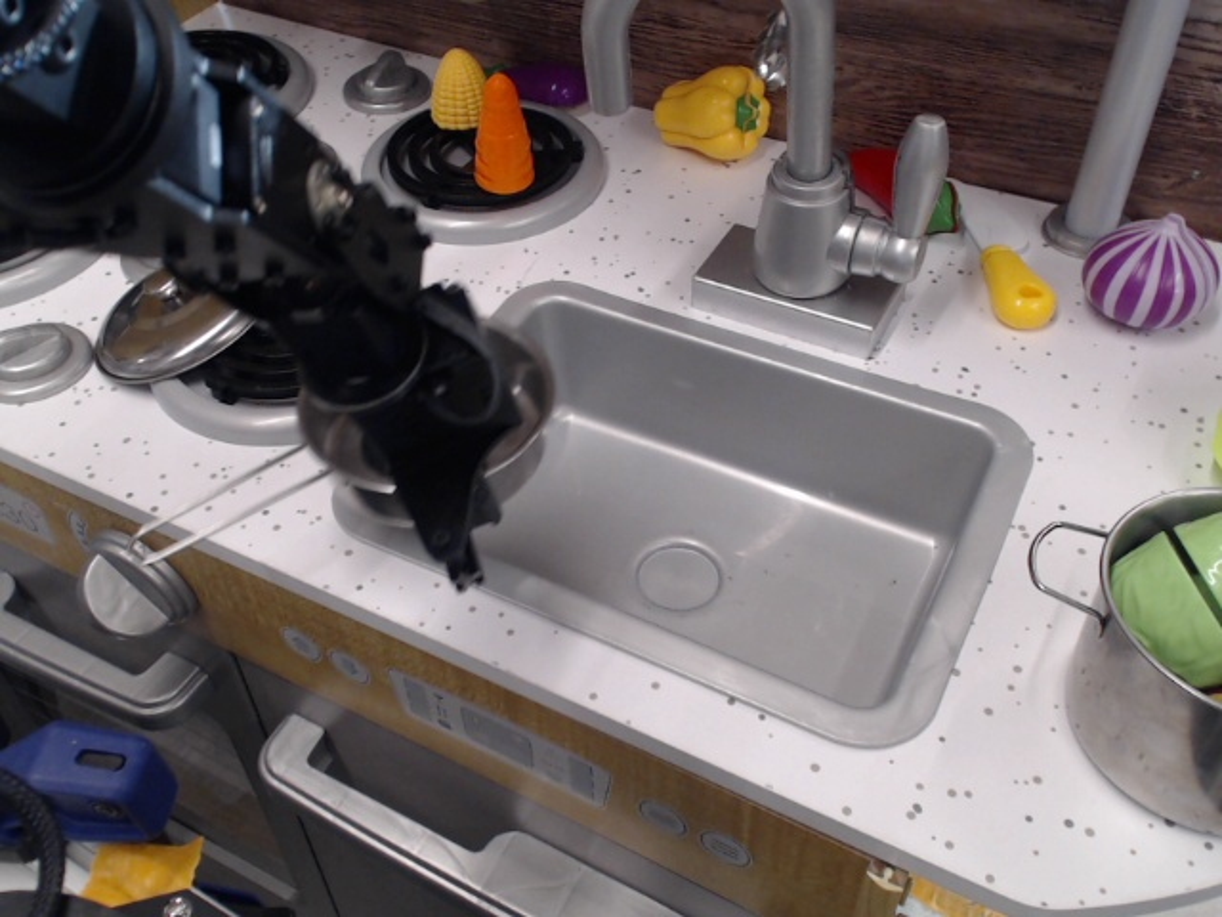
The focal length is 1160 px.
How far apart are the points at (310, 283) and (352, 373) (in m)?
0.032
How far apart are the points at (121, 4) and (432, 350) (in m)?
0.152
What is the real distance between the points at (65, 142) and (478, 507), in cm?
22.1
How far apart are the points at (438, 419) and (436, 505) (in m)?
0.028
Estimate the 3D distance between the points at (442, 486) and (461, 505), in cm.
1.0
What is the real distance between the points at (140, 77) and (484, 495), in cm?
21.5
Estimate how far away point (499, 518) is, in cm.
42.4
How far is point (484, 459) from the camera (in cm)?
43.2
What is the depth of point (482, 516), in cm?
42.8
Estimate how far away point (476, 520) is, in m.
0.429
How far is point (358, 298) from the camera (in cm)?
30.9
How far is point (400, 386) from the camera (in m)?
0.336
